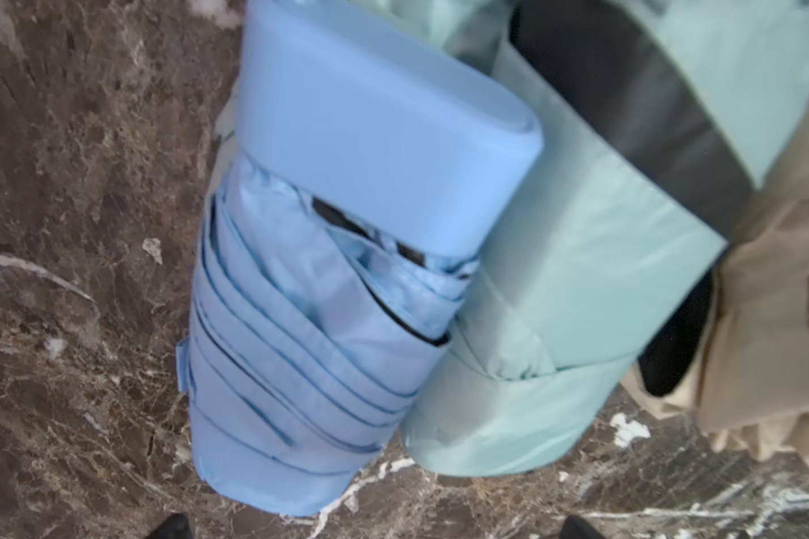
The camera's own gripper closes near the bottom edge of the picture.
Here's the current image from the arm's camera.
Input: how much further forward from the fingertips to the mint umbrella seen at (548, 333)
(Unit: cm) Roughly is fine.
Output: 2 cm
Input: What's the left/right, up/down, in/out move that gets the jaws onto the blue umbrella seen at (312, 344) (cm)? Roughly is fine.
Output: Left 1 cm, up 4 cm, forward 1 cm
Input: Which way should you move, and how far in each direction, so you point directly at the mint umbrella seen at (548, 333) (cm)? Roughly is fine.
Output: Right 4 cm, up 4 cm
